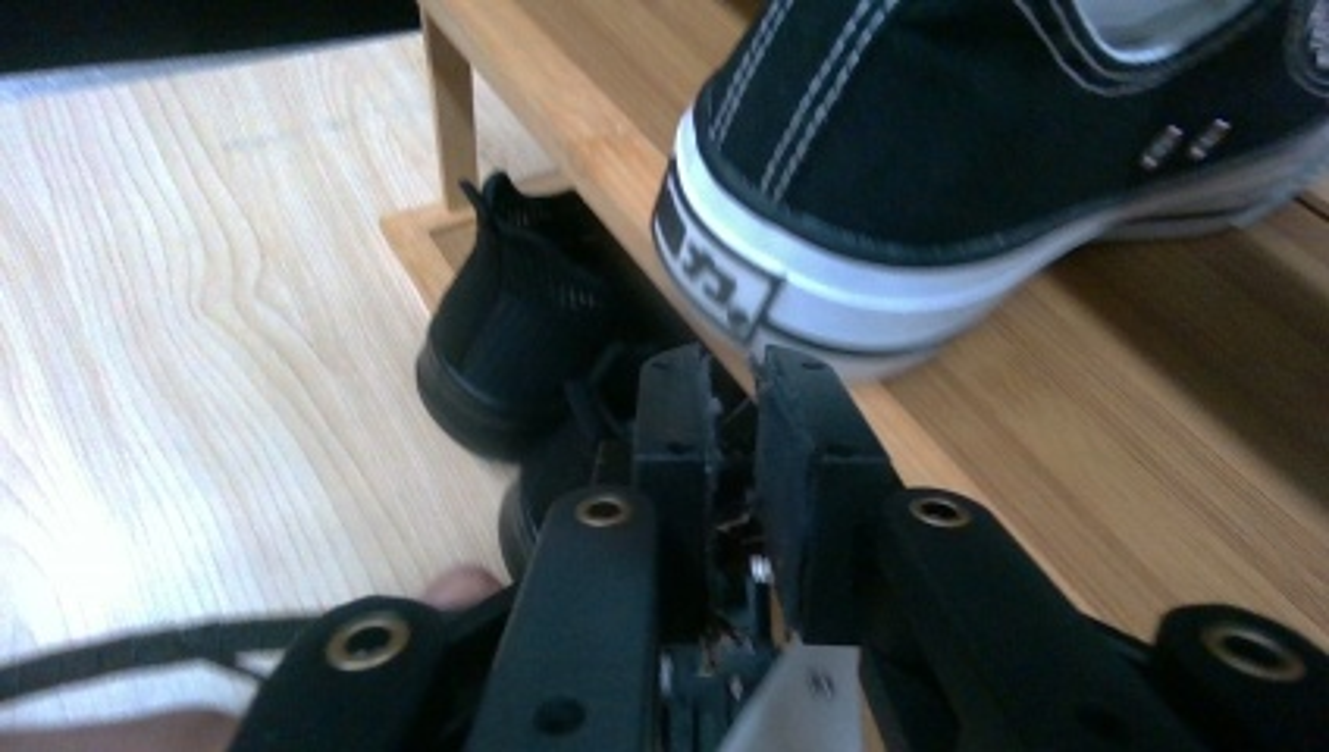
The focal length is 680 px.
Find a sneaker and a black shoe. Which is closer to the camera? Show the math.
Sneaker: at (929, 139), depth ~ 9.9 cm
Black shoe: at (534, 318), depth ~ 25.2 cm
Depths: 9.9 < 25.2
Closer: sneaker
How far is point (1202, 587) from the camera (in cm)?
12.9
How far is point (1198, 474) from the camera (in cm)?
14.5
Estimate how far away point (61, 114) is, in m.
0.392
